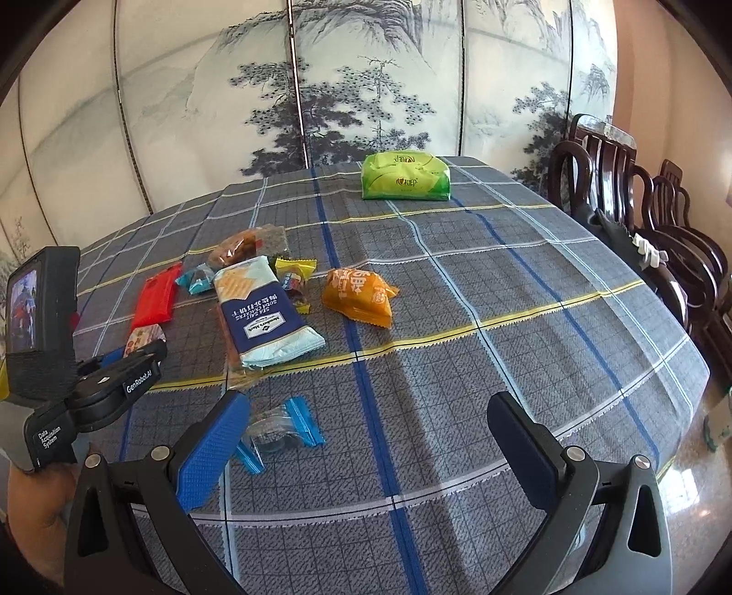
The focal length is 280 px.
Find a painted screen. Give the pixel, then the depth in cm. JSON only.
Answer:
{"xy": [320, 92], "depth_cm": 54.7}

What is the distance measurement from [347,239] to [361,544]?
29.8 cm

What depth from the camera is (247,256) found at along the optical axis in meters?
0.316

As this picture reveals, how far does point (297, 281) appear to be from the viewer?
247 mm

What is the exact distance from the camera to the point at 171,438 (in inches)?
6.22

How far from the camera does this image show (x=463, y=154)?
31.47 inches

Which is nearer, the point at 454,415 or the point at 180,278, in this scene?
the point at 454,415

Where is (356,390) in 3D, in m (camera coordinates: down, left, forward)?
(0.056, 0.008, 0.191)

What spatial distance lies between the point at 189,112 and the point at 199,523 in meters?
0.818

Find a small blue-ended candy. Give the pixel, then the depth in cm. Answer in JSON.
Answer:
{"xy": [279, 433], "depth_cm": 14.9}

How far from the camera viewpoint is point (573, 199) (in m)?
0.759

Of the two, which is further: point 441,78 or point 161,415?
point 441,78

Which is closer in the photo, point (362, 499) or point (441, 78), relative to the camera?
point (362, 499)

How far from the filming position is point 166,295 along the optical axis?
256mm

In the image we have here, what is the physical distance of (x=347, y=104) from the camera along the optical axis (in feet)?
1.944

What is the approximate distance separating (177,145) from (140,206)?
230 millimetres

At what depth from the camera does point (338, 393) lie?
7.43 inches

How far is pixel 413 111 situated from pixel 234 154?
1.683 feet

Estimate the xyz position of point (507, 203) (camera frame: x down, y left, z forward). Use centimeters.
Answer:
(-18.0, -23.6, 40.8)
